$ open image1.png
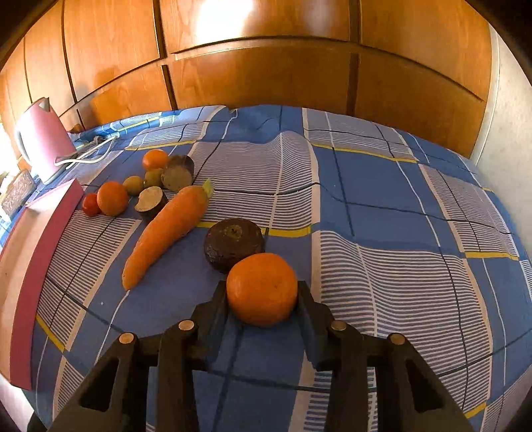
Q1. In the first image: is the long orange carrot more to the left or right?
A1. left

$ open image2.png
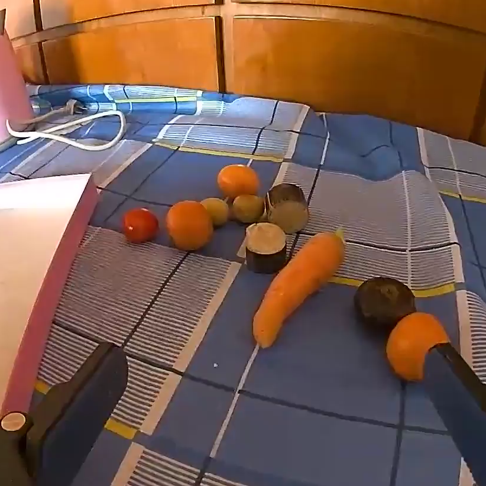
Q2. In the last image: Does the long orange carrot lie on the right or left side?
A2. right

